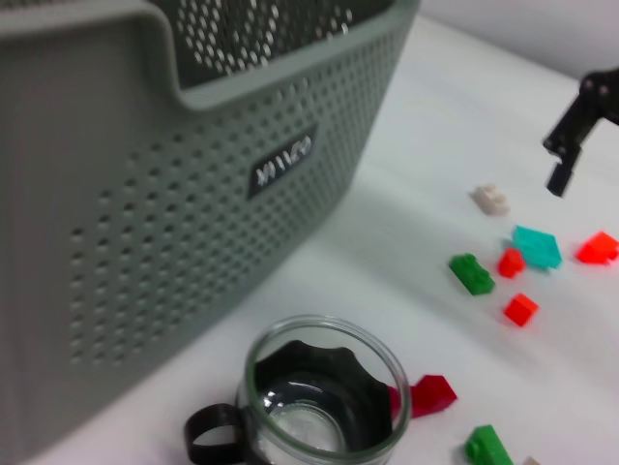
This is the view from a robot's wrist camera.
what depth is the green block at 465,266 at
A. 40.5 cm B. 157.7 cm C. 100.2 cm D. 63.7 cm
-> A
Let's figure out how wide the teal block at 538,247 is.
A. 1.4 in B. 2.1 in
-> A
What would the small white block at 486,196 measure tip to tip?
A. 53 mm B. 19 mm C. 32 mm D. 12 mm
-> C
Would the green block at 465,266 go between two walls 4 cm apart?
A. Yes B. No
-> A
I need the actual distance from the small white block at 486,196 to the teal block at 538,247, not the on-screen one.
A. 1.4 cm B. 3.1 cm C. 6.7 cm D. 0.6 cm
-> C
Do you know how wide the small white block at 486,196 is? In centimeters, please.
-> 2.0 cm
